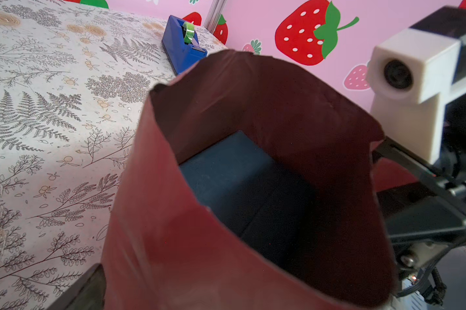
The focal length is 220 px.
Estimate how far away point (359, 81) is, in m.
0.616
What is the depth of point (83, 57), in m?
0.387
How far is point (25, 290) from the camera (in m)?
0.167
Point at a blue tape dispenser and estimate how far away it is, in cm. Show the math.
Location: (185, 54)
Edge pixels: (165, 50), (196, 32)
Size in pixels = √((196 − 165)² + (50 − 32)²) = 36 px
Physical size ≈ 8.2 cm
Distance from the camera = focal length × physical size / size in pixels = 220 × 8.2 / 36 = 50.1 cm
